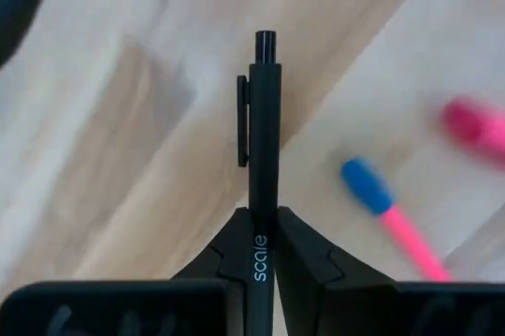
- A scan reads the image's pixels row by row starting from the top. Which does it reach first, the blue cap at pixel (367,187) or the pink marker at pixel (490,131)?
- The pink marker.
- Reading the objects left to right like words in a sentence, does the pink marker at pixel (490,131) come before or after the blue cap at pixel (367,187)?
- After.
- A pointer held at the blue cap at pixel (367,187) should indicate the pink marker at pixel (490,131). Which way in the image does it aim horizontally, right or left?
- Right.
